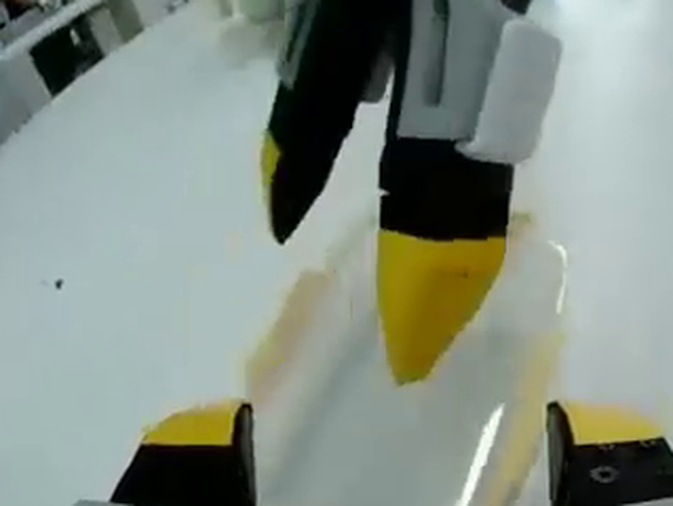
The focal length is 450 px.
Judging by eye, pixel (245, 226) is 35.4 cm from the camera.
Along the camera's viewing axis, pixel (536, 157) is 32.1 cm out.
From where the picture was taken, pixel (477, 51) is about 8.5 cm away.
Pixel (585, 17) lies at roughly 46.5 cm from the camera.
Judging by eye, pixel (638, 180) is 27.7 cm from the camera.
